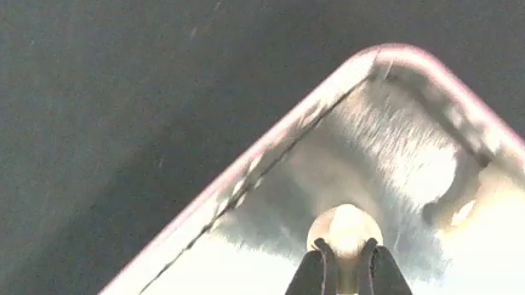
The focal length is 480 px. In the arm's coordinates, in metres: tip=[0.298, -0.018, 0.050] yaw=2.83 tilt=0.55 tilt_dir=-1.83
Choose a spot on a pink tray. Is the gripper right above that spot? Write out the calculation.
Pink tray: pixel (410, 78)
Going straight down, the gripper lands at: (349, 238)
Offset right in the image ~ 0.018 m
Offset up in the image ~ 0.047 m
Image right, in the arm's axes = (cos(yaw), sin(yaw)) = (cos(2.83), sin(2.83)) = (-0.952, 0.307)
Image up, in the arm's axes = (-sin(yaw), cos(yaw)) = (-0.307, -0.952)
Move = offset right * image right + offset up * image up = 0.018 * (-0.952, 0.307) + 0.047 * (-0.307, -0.952) = (-0.032, -0.039) m
Goal = tip + move = (0.298, -0.018) + (-0.032, -0.039) = (0.266, -0.057) m
Distance to move = sqrt((-0.032)**2 + (-0.039)**2) = 0.050 m
Lined up (within 0.02 m)? 0.050 >= 0.02, so no
